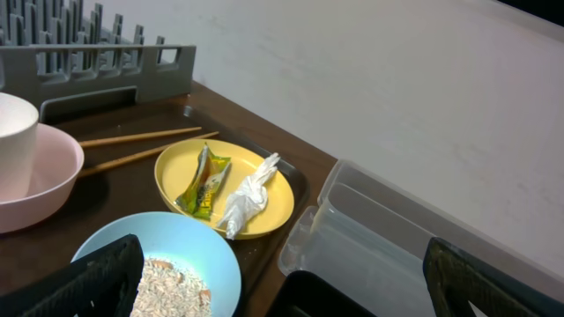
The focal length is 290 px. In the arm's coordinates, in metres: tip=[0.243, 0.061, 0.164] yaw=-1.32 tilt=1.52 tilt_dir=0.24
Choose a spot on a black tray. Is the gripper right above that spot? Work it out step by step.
Black tray: at (335, 295)
Where the gripper would land: below the picture
Offset right in the picture: about 0.102 m
Offset up in the picture: about 0.108 m
Picture right, in the arm's axes = (cos(yaw), sin(yaw)) = (cos(-1.32), sin(-1.32)) = (0.248, -0.969)
Picture up, in the arm's axes = (-sin(yaw), cos(yaw)) = (0.969, 0.248)
Move = offset right * picture right + offset up * picture up = 0.102 * (0.248, -0.969) + 0.108 * (0.969, 0.248) = (0.130, -0.072) m
New position = tip + move = (0.243, 0.061) + (0.130, -0.072) = (0.373, -0.011) m
Length of the move = sqrt(0.130^2 + (-0.072)^2) = 0.149 m
Lined up (within 0.02 m)? 0.149 >= 0.02, so no
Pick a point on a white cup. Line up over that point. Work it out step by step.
White cup: at (13, 142)
Where the gripper would land: below the picture
Offset right in the picture: about -0.181 m
Offset up in the picture: about 0.120 m
Picture right, in the arm's axes = (cos(yaw), sin(yaw)) = (cos(-1.32), sin(-1.32)) = (0.248, -0.969)
Picture up, in the arm's axes = (-sin(yaw), cos(yaw)) = (0.969, 0.248)
Move = offset right * picture right + offset up * picture up = -0.181 * (0.248, -0.969) + 0.120 * (0.969, 0.248) = (0.071, 0.205) m
New position = tip + move = (0.243, 0.061) + (0.071, 0.205) = (0.314, 0.266) m
Length of the move = sqrt(0.071^2 + 0.205^2) = 0.217 m
Lined up to begin with (within 0.02 m)? 0.217 >= 0.02, so no
